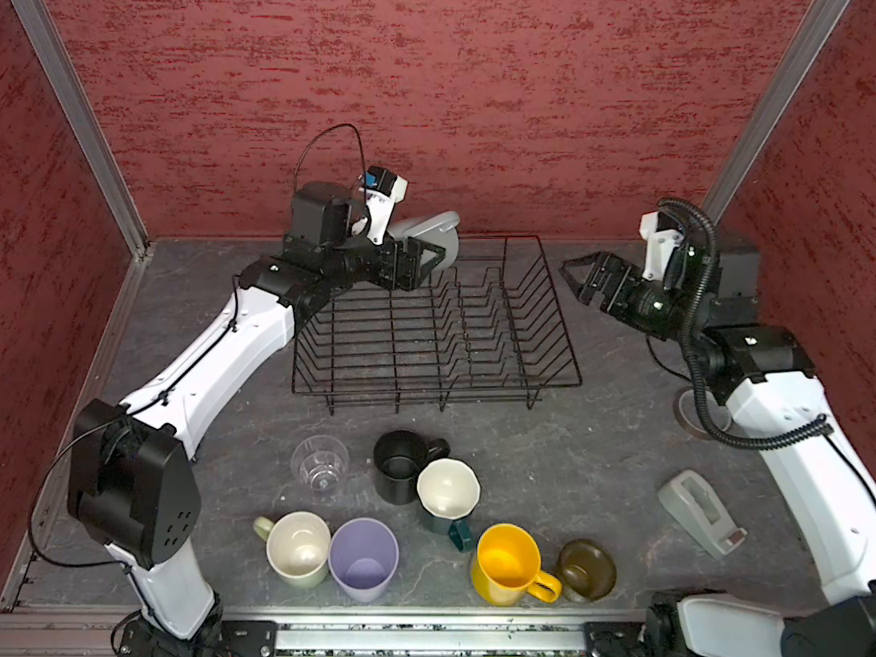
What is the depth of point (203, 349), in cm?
52.9
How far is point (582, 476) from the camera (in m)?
0.915
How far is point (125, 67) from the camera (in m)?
0.972
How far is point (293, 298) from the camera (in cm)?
59.0
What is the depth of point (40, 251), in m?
0.928
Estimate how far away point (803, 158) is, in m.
0.963
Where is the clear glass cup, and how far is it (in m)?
(320, 465), 0.915 m
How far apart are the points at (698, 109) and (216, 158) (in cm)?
88.8
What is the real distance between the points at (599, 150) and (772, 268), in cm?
36.8
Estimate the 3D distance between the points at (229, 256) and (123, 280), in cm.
23.6
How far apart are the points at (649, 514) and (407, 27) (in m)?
0.839
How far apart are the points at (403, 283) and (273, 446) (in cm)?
39.7
